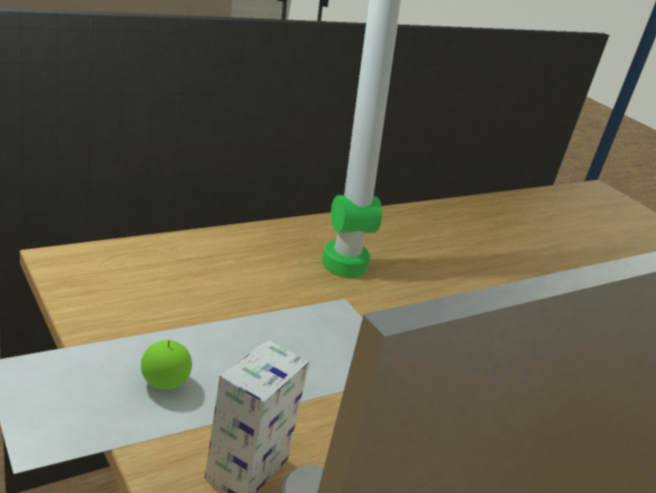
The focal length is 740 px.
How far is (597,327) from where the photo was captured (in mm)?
507

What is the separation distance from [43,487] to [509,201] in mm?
1306

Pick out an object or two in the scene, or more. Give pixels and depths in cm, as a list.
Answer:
- box [255,419]: 81.9 cm

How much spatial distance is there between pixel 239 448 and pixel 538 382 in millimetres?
446

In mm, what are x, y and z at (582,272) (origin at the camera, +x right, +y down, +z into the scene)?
(167, 17, 488)

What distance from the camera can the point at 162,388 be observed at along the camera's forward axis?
1.002m

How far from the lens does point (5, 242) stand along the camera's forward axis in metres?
1.380

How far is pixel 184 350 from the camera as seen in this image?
1011 mm

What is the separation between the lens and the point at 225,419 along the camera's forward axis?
2.770ft

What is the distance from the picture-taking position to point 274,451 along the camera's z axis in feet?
2.940

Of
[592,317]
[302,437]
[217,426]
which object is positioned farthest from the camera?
[302,437]

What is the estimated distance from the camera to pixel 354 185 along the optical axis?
1.308 metres

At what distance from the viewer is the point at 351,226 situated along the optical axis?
1319mm

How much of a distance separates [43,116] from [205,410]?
63.2 centimetres

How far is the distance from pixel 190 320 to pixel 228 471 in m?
0.344

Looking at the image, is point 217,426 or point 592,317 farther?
point 217,426

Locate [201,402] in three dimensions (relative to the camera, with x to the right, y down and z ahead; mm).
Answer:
(-173, 214, 1014)

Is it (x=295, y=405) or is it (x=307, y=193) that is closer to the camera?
(x=295, y=405)
